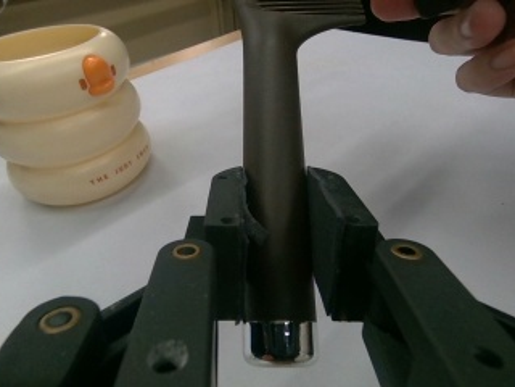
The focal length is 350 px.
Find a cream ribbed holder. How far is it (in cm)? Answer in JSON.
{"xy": [47, 87], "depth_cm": 19.1}
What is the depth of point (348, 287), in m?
0.076
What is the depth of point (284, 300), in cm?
8.0
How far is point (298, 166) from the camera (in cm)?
9.2
